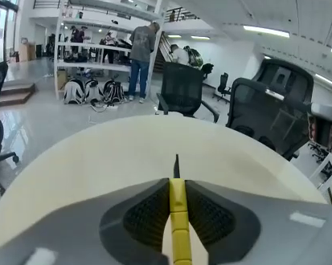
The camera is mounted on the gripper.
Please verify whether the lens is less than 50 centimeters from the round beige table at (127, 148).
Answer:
yes
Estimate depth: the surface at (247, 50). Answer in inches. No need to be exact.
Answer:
approximately 127 inches
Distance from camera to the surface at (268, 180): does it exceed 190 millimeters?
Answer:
yes
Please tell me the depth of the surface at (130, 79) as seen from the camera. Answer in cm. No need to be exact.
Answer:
approximately 231 centimeters
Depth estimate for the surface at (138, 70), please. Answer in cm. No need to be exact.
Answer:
approximately 225 centimeters
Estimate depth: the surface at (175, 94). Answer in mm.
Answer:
approximately 1231 millimeters
